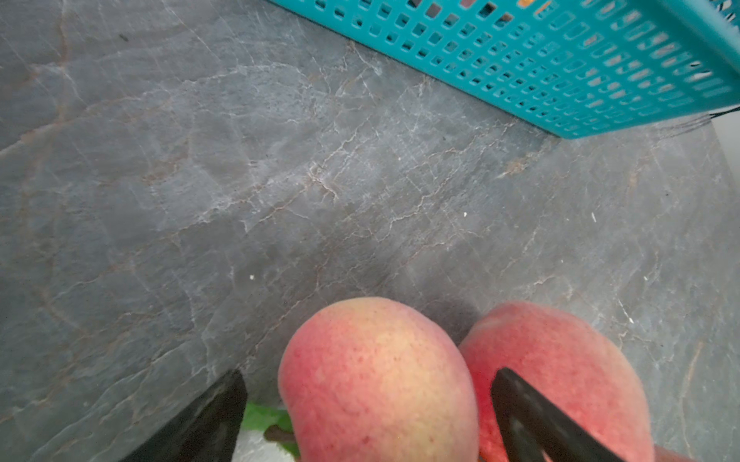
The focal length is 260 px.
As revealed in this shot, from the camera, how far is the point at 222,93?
13.3cm

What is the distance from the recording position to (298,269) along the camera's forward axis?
0.13 meters

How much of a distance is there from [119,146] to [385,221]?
131 millimetres

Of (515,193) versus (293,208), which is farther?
(515,193)

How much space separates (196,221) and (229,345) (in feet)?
0.18

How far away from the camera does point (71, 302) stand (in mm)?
100

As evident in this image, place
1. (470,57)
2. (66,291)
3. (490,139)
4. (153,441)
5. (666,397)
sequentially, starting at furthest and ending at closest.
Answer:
(666,397) > (490,139) > (470,57) > (66,291) > (153,441)

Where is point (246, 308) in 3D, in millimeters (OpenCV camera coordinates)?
(-57, 33, 122)

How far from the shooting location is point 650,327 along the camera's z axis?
0.775 ft

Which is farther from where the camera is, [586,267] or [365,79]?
[586,267]

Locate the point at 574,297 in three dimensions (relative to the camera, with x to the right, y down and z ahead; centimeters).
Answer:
(16.5, 4.7, 20.6)

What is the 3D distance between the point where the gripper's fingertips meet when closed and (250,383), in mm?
59

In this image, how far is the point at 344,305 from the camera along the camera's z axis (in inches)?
3.99

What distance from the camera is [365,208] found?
0.498 feet

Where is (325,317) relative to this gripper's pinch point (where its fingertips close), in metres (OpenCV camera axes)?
(-0.016, -0.021, 0.001)

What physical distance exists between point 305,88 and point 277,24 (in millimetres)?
39

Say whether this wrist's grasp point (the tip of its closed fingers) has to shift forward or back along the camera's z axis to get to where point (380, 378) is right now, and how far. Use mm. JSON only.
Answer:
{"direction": "back", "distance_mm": 21}

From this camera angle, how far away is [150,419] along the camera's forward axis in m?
0.10

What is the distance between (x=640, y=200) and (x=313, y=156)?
13.09 inches

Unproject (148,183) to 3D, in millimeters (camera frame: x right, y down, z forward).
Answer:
(-98, -21, 116)

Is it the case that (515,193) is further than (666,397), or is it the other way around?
(666,397)

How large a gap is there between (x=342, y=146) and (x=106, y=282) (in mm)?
123

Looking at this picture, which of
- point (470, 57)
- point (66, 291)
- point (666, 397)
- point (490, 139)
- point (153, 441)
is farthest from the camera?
point (666, 397)

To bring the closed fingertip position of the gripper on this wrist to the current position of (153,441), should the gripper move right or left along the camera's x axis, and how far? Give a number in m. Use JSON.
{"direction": "left", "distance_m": 0.052}

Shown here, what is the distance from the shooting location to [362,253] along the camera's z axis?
147 millimetres

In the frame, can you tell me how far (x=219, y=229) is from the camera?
0.12 meters

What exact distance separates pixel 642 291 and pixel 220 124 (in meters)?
0.36
